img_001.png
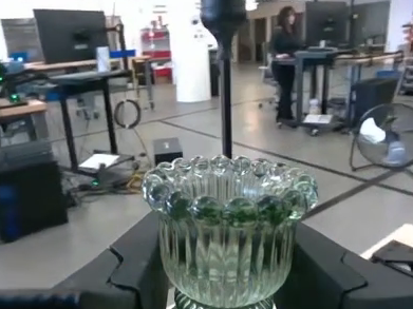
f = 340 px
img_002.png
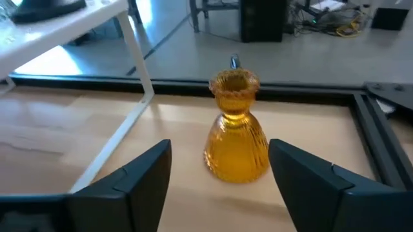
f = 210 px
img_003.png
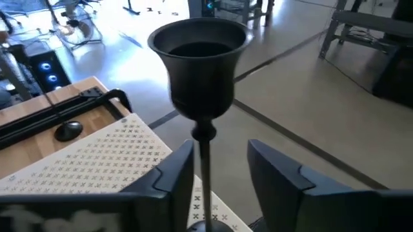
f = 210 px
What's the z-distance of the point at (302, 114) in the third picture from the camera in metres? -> 1.83
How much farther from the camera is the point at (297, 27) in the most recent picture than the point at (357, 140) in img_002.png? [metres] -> 3.17
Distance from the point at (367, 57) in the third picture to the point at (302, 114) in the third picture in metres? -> 1.48
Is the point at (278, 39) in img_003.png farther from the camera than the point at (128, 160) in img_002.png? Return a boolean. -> true
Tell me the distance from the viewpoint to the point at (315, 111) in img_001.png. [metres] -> 4.33
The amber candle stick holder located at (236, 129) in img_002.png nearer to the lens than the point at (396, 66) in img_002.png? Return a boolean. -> true
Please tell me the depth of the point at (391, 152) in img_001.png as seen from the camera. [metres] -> 2.86
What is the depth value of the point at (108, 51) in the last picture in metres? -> 3.04
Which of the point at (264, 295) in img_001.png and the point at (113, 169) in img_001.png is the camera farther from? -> point at (113, 169) in img_001.png
